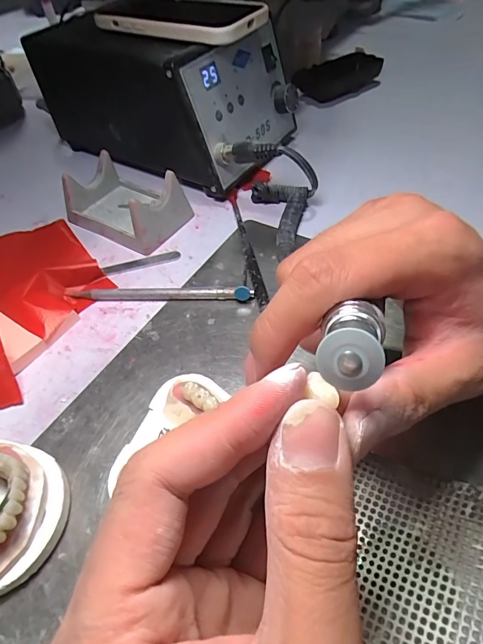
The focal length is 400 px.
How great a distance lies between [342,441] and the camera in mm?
97

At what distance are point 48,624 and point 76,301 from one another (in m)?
0.200

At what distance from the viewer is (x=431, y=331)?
136 mm

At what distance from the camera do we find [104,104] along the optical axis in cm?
37.4

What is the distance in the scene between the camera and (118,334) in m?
0.278

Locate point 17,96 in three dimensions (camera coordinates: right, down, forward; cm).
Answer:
(-29.7, -29.9, 52.6)

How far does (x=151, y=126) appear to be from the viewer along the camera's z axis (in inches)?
14.05

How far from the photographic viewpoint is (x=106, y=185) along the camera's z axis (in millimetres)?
374

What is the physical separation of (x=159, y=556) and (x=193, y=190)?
35.2 centimetres

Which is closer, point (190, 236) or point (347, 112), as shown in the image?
point (190, 236)

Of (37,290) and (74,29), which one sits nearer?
(37,290)

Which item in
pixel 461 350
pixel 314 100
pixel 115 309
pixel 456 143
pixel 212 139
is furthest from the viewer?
pixel 456 143

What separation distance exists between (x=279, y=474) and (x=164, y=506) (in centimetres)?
2.7

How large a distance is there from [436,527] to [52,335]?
0.251 metres

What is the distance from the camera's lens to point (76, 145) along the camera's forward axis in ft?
1.462

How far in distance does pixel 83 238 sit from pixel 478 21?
850mm

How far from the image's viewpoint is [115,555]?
3.32 inches

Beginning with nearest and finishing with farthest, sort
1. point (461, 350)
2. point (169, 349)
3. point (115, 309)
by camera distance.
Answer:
point (461, 350), point (169, 349), point (115, 309)

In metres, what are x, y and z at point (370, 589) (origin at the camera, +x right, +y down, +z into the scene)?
(0.053, 0.110, 0.164)

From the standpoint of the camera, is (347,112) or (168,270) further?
(347,112)

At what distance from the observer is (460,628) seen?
0.141 m

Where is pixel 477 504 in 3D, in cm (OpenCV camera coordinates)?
(10.0, 7.8, 16.9)

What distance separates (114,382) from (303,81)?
0.448m
